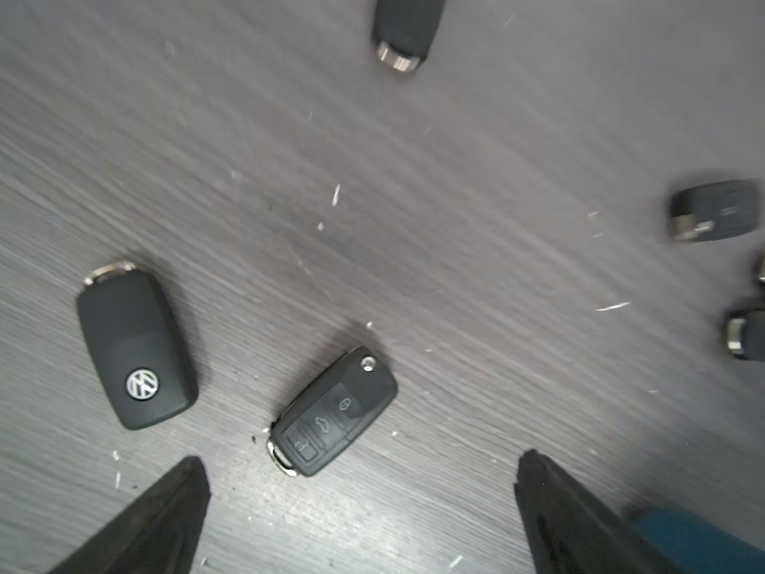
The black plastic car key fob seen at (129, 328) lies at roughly 0.14 meters from the camera.
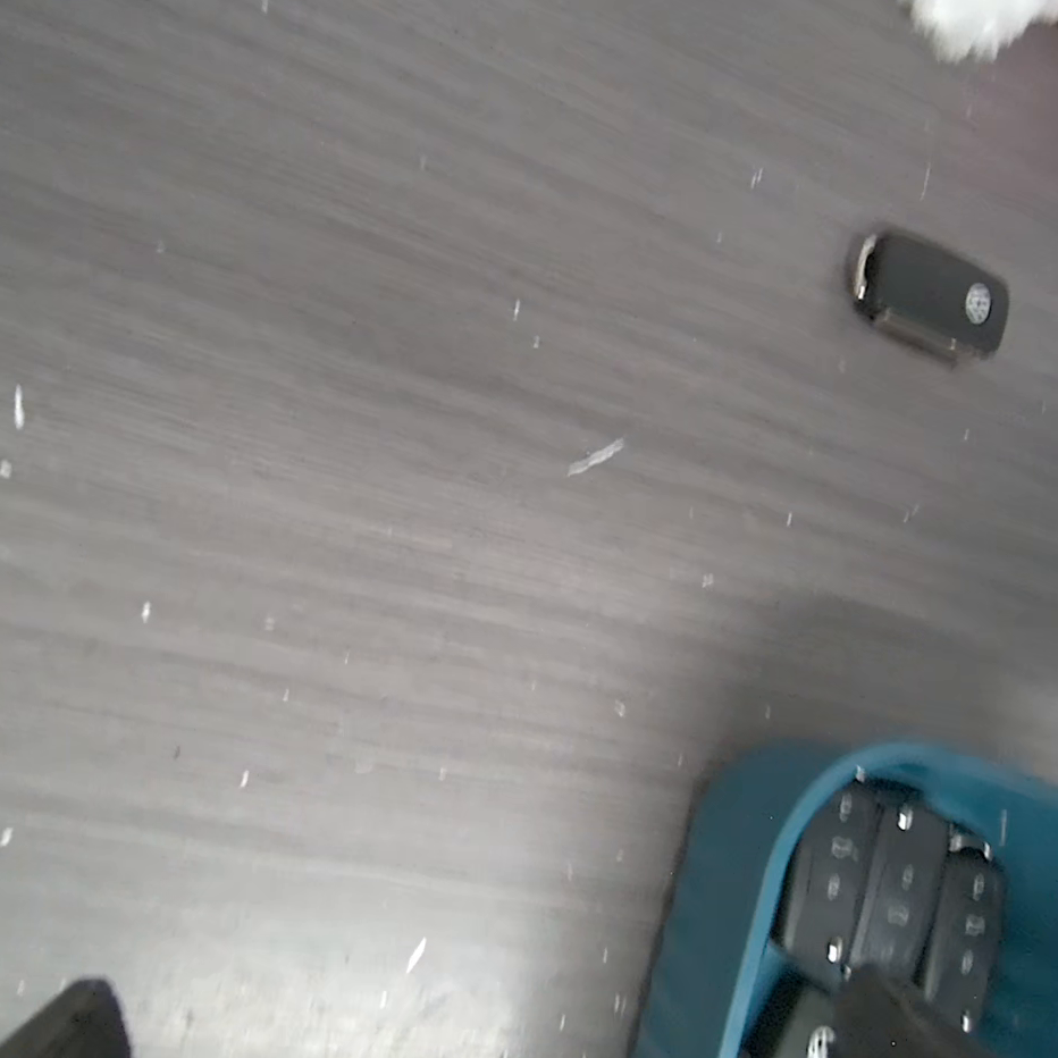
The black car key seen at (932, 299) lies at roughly 0.30 meters from the camera.
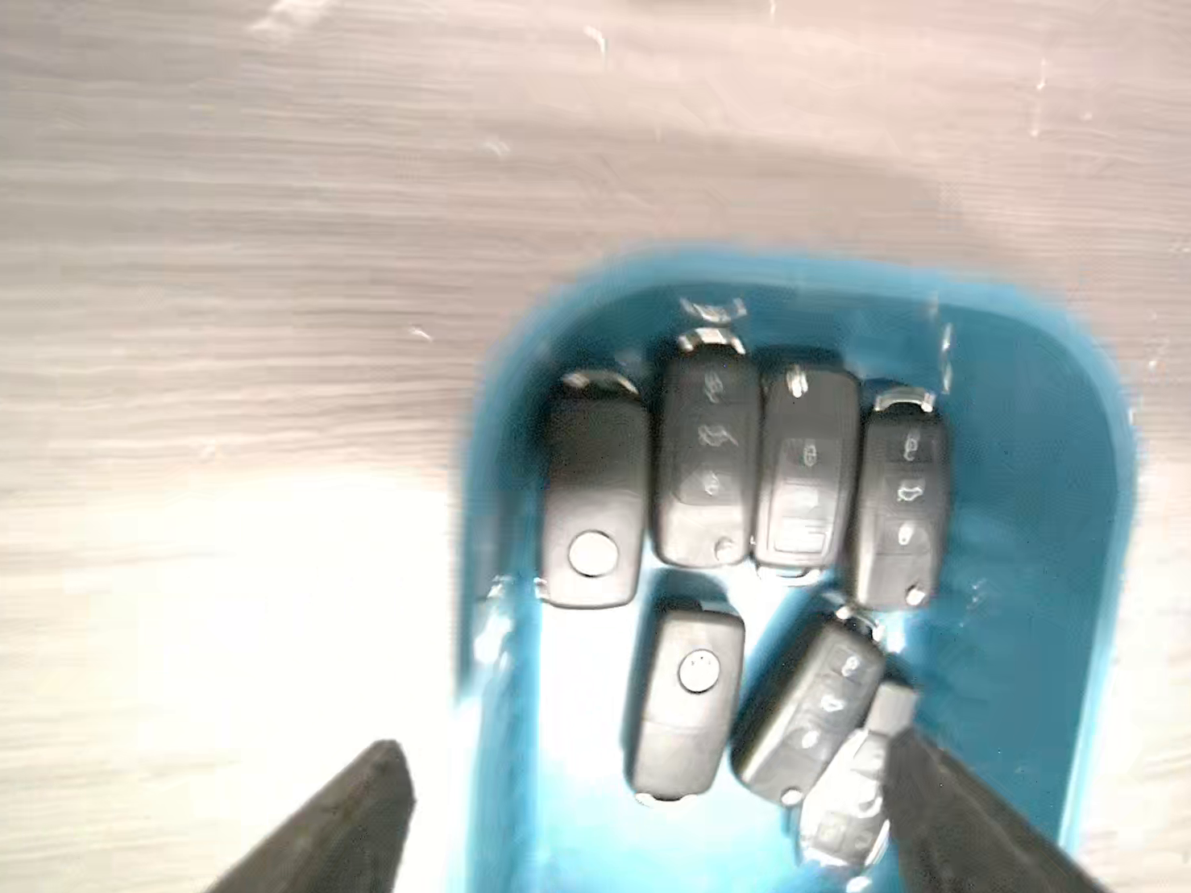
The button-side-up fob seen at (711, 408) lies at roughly 0.16 meters from the camera.
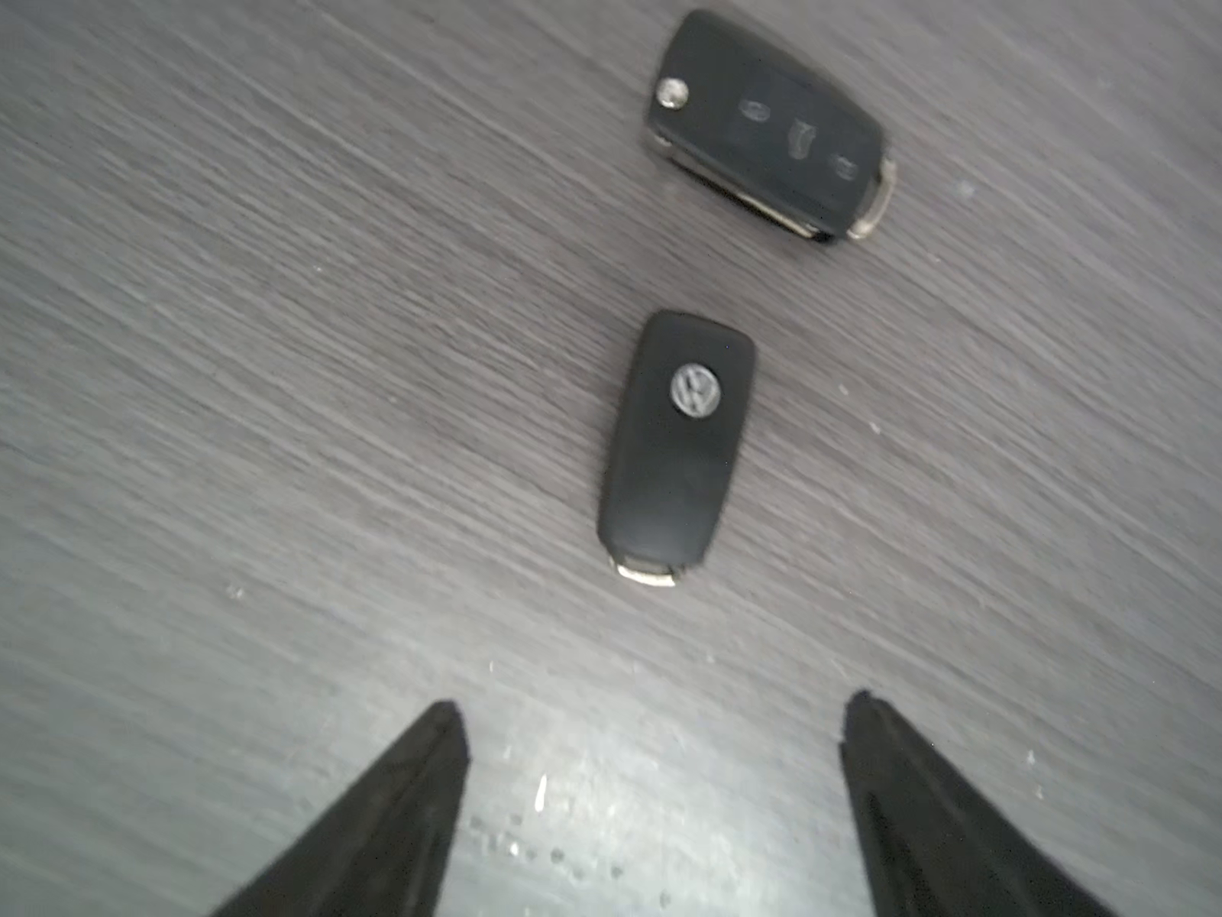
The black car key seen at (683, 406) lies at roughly 0.13 meters from the camera.
